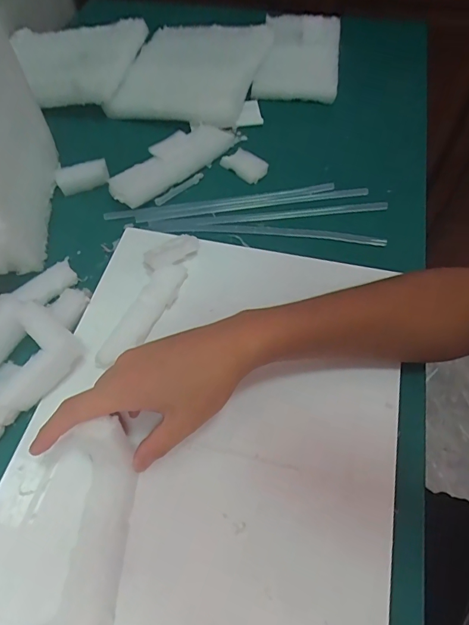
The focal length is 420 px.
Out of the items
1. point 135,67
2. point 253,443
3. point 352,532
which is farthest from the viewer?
point 135,67

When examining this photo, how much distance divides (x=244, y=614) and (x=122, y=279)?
0.956 feet

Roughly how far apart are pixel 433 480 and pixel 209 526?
909 mm

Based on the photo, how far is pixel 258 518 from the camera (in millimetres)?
312

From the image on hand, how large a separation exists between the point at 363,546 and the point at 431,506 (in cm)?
22.9

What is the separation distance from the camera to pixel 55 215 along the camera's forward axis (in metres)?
0.489

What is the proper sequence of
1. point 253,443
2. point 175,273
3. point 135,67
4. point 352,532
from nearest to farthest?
point 352,532
point 253,443
point 175,273
point 135,67

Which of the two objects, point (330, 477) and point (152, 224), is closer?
point (330, 477)

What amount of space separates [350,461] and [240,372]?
0.381ft

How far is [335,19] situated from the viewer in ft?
2.128

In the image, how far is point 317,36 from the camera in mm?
631

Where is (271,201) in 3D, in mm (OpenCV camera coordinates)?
(42, -128, 487)

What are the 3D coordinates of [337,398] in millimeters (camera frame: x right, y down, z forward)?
(87, 73, 357)

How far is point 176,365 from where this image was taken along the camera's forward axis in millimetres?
296

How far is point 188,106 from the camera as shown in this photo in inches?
21.90

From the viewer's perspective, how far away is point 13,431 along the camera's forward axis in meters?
0.356

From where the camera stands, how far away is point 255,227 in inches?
18.74

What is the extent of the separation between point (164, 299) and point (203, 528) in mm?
203

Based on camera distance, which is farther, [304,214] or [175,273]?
[304,214]

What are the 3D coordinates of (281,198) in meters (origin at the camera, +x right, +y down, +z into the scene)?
(0.054, -0.132, 0.488)

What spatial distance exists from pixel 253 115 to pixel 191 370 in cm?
42.8

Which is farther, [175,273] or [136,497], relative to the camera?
[175,273]

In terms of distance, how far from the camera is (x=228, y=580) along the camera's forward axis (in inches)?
11.62
